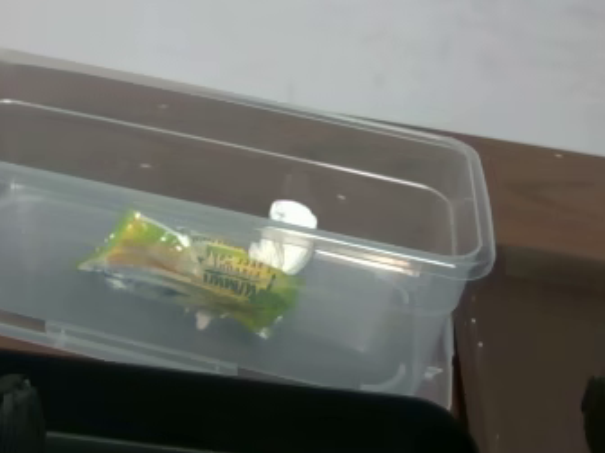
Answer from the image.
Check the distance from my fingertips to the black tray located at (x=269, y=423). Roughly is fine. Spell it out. Eighteen centimetres
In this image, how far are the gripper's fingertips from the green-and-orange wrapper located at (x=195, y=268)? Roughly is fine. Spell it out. Nineteen centimetres
